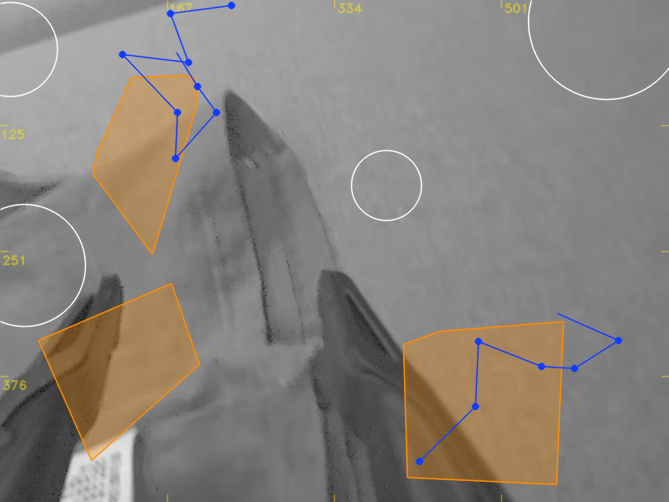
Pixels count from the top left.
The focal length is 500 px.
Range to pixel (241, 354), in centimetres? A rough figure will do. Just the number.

16

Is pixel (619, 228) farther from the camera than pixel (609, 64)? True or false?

false

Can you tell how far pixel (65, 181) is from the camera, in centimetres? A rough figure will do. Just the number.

20

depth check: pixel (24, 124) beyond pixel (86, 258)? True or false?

true

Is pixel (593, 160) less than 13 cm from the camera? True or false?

false

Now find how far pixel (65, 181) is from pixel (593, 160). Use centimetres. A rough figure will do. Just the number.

22

